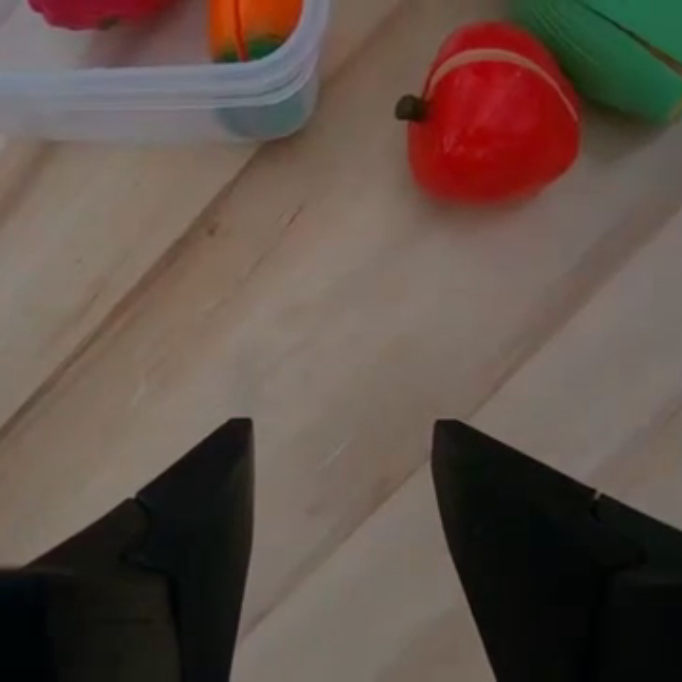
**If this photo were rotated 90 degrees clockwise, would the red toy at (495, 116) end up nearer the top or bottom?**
bottom

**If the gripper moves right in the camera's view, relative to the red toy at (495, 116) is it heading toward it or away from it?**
toward it

